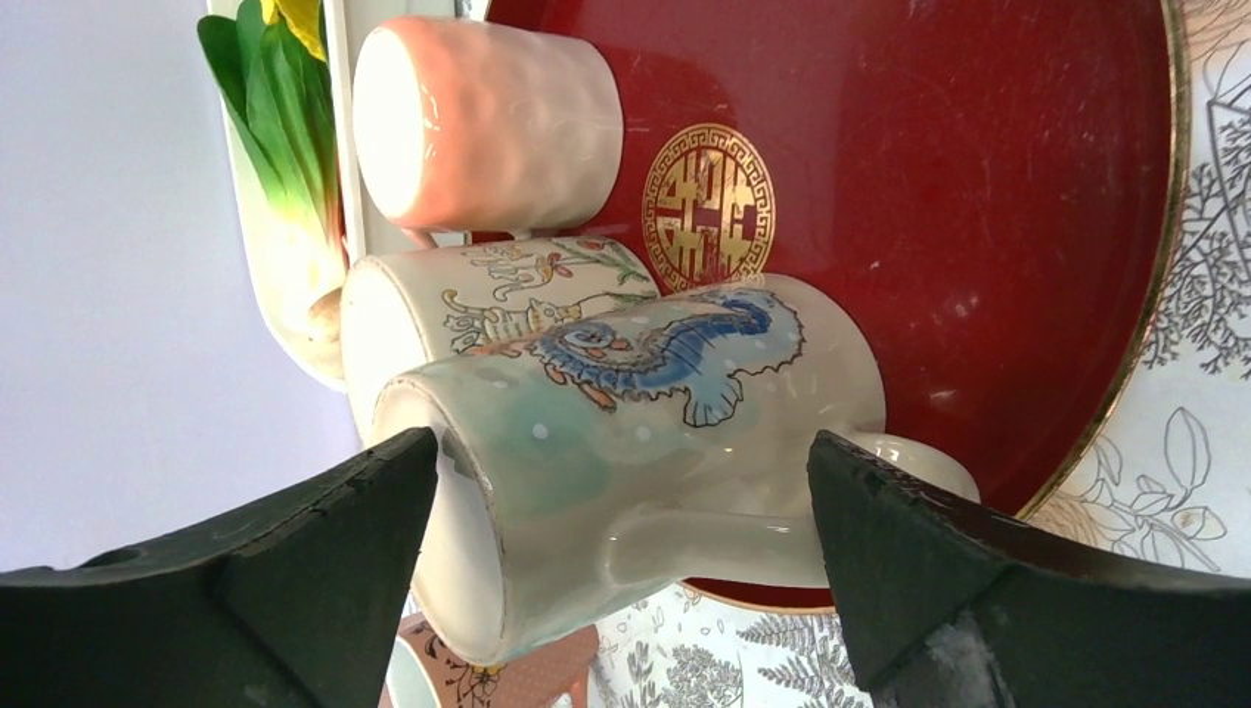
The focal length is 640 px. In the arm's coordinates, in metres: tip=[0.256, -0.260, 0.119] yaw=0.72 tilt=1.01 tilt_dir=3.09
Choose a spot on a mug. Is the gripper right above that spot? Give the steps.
Mug: pixel (627, 424)
Where the gripper would land: (619, 440)
Error right in the image ≈ 0.001 m
Error up in the image ≈ 0.004 m
Image right, in the arm's axes = (cos(yaw), sin(yaw)) = (cos(0.72), sin(0.72)) = (0.752, 0.659)
Image up, in the arm's axes = (-sin(yaw), cos(yaw)) = (-0.659, 0.752)
Move = error right · image right + error up · image up = 0.001 · (0.752, 0.659) + 0.004 · (-0.659, 0.752) = (-0.002, 0.004) m
Target = tip + move = (0.256, -0.260) + (-0.002, 0.004) = (0.254, -0.256) m
Distance to move = √((-0.002)² + 0.004²) = 0.004 m
Lined up (within 0.02 m)? 0.004 < 0.02, so yes
